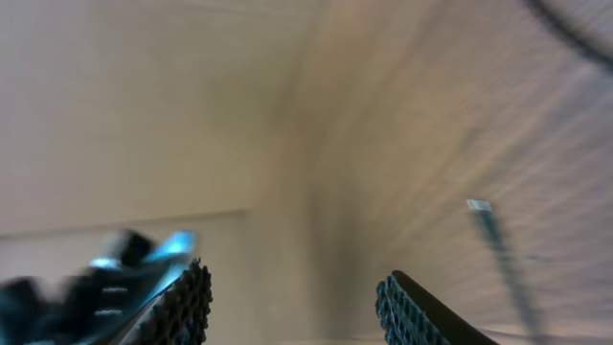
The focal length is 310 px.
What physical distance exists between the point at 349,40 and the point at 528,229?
0.248 metres

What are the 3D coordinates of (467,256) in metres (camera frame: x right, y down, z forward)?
(0.119, 0.062, 0.225)

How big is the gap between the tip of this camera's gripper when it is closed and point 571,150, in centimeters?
15.9

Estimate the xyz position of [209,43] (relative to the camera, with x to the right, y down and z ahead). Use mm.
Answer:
(-123, -167, 405)

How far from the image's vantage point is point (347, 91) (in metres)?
0.351

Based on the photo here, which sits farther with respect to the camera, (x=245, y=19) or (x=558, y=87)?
(x=245, y=19)

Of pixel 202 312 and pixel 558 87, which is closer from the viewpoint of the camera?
pixel 202 312

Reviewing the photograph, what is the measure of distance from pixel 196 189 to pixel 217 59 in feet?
1.377

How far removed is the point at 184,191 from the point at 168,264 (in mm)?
540

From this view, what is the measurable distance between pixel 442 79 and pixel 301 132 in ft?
0.919

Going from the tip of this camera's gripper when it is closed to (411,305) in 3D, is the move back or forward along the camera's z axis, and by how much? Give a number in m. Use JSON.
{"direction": "back", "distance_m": 0.020}

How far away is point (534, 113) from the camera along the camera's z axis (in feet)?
0.568

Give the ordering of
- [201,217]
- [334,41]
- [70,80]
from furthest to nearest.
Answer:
[201,217]
[70,80]
[334,41]

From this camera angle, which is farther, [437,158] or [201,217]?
[201,217]

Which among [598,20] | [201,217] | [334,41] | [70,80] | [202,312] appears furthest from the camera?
[201,217]

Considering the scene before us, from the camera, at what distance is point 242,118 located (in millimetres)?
559

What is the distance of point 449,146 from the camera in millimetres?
230

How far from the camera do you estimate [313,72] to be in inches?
16.68

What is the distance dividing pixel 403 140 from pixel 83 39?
1.237ft

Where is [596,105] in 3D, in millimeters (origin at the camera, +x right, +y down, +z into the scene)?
(141, -31, 148)

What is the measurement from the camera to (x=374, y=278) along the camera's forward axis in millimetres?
340

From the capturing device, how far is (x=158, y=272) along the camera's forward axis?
0.836 feet

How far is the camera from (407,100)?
0.265 meters

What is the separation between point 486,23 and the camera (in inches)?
7.63

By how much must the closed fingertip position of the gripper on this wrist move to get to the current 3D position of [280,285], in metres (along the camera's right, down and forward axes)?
(-0.052, 0.218, 0.595)

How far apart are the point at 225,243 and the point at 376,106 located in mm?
795

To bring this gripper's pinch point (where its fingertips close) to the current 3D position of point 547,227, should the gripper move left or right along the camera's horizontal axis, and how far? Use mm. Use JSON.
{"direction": "right", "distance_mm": 138}
